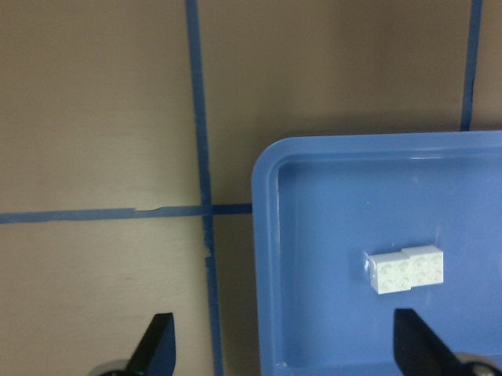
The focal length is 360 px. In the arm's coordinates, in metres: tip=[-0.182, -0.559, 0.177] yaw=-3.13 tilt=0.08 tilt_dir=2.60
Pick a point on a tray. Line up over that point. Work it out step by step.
Tray: at (339, 199)
Spot straight below the gripper: (256, 228)
Offset right in the picture ≈ 0.080 m
Offset up in the picture ≈ 0.018 m
Picture right, in the arm's axes = (cos(yaw), sin(yaw)) = (cos(-3.13), sin(-3.13)) = (-1.000, -0.012)
Picture up, in the arm's axes = (-sin(yaw), cos(yaw)) = (0.012, -1.000)
Move = offset right × picture right + offset up × picture up = 0.080 × (-1.000, -0.012) + 0.018 × (0.012, -1.000) = (-0.080, -0.019) m
Goal = tip + move = (-0.182, -0.559) + (-0.080, -0.019) = (-0.262, -0.578) m
Length of the move = √((-0.080)² + (-0.019)²) = 0.082 m
Lined up to begin with (within 0.02 m)? 0.082 ≥ 0.02, so no
